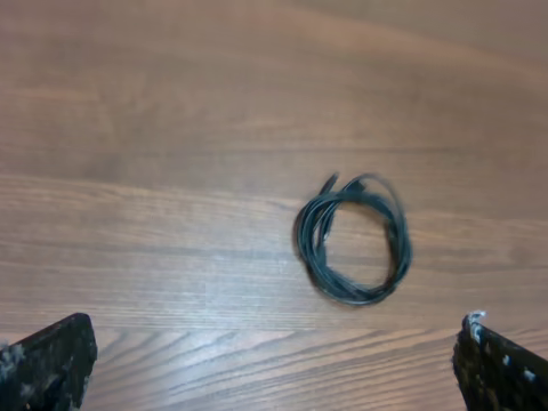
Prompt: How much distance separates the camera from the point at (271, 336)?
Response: The depth is 411 mm.

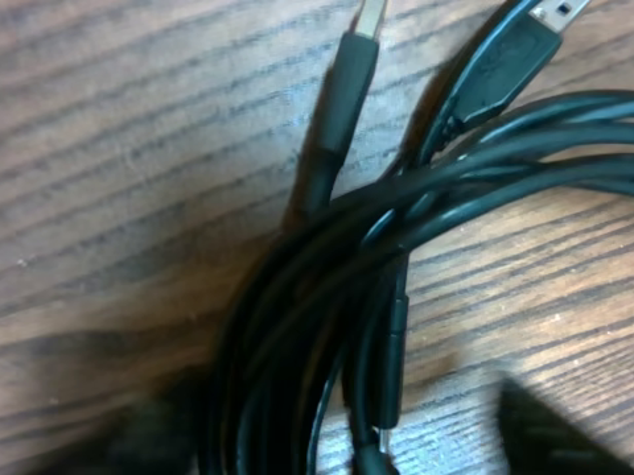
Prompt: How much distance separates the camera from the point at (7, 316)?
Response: The depth is 99 mm.

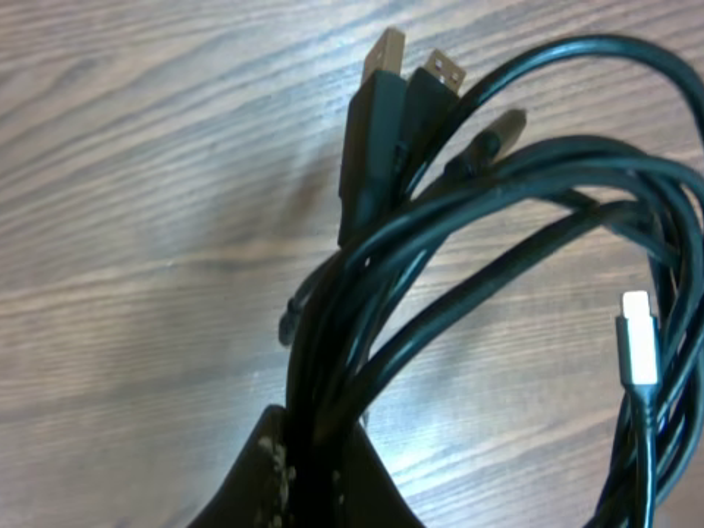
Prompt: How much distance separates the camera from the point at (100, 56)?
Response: The depth is 258 mm.

